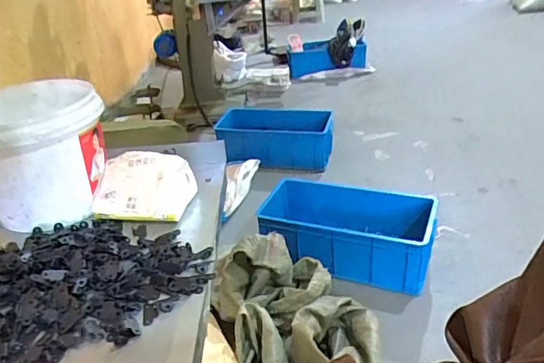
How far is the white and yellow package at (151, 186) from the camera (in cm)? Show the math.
Endpoints: (96, 190), (197, 190)
True size ≈ 13.4 cm
Size in the image = 197 − 96 = 101 px
Focal length ≈ 480 px
Depth = focal length × true size ÷ size in the image = 480 × 13.4 ÷ 101 = 63.7 cm
